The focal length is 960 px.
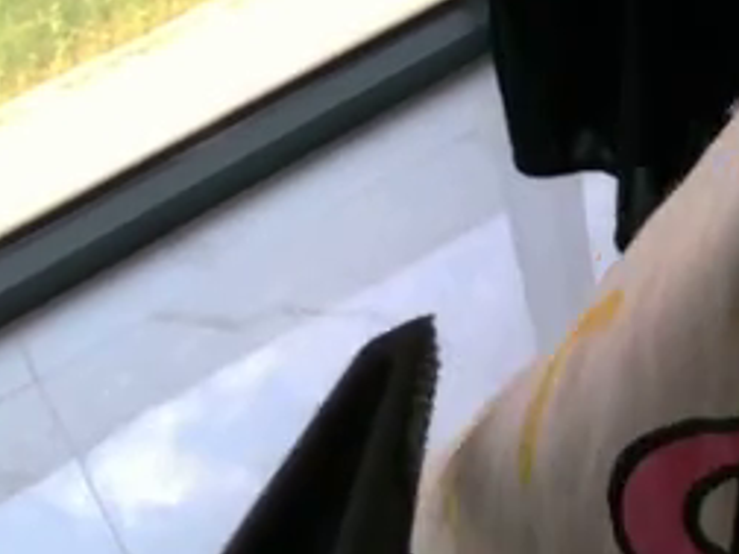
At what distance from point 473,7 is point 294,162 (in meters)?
0.30

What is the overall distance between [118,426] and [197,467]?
0.10 metres

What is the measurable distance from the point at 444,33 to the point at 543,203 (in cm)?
27.1

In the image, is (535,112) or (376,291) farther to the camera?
(376,291)

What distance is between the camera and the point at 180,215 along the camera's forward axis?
3.754ft

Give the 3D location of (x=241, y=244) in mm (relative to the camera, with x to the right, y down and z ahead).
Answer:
(-133, -33, 1120)

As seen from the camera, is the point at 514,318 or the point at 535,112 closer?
the point at 535,112

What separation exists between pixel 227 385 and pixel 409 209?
27.9cm

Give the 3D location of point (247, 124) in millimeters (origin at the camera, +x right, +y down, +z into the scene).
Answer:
(-131, -173, 1180)

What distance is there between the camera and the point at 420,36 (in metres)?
1.22

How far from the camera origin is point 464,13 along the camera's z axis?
1.23 meters

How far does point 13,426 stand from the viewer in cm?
103.0

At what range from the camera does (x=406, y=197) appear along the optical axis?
3.668ft

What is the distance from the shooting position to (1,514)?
0.97m

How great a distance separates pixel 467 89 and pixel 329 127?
0.17 meters

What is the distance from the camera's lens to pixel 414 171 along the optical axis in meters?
1.14

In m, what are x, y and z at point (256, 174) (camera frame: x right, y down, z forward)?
(-0.120, -0.114, 1.164)

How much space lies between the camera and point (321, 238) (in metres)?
1.11

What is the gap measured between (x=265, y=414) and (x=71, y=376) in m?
0.21

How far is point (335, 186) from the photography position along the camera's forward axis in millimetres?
1146
